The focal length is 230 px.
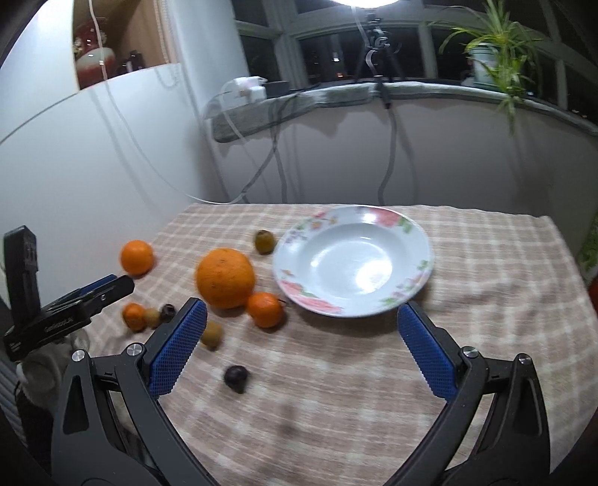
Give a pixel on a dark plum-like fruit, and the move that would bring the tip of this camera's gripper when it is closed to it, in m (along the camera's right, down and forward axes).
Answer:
(237, 379), offset (-0.056, 0.088, 0.037)

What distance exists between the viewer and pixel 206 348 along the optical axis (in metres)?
0.213

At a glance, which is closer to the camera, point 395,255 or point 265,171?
point 395,255

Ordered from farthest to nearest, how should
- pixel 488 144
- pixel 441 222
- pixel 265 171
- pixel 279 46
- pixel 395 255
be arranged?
pixel 279 46 → pixel 265 171 → pixel 488 144 → pixel 441 222 → pixel 395 255

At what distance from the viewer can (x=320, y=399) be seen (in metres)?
0.153

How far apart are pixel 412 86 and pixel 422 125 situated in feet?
0.268

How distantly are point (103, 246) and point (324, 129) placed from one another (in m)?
0.535

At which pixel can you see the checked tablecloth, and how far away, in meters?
(486,269), 0.209 meters

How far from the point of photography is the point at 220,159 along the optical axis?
0.614 meters

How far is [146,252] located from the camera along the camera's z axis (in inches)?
13.66

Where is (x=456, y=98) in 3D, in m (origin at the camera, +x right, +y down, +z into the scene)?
(0.298, -0.261, 0.305)

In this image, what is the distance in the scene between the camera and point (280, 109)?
456mm

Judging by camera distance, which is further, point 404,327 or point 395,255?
point 395,255

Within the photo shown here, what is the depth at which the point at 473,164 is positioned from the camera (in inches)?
14.50

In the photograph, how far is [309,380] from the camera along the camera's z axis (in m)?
0.169

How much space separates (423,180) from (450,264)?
0.908ft

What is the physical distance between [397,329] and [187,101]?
2.236ft

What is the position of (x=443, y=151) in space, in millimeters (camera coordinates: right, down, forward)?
(294, -174, 386)

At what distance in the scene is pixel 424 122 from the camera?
368 millimetres

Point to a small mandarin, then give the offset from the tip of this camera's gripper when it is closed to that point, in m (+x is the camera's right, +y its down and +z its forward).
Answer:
(265,310), offset (-0.035, 0.035, 0.083)

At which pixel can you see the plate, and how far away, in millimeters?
(412, 228), 258 millimeters
